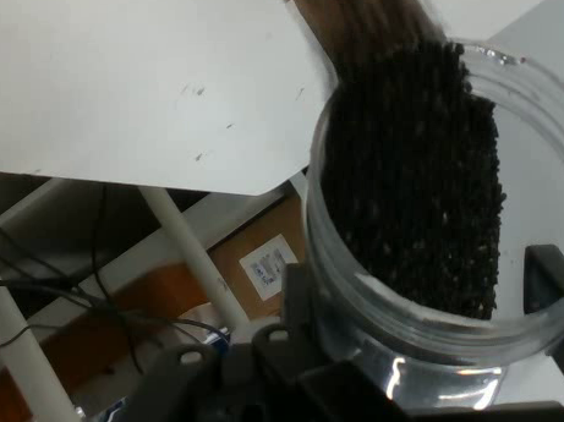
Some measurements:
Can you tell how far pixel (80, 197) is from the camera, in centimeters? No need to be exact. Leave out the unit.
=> 141
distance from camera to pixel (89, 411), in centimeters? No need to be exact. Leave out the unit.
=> 142
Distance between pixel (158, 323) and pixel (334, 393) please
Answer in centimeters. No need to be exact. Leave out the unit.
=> 129
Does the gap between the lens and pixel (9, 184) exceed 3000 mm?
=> no
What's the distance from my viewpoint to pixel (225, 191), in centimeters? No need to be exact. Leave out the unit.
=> 78
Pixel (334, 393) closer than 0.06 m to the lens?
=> no
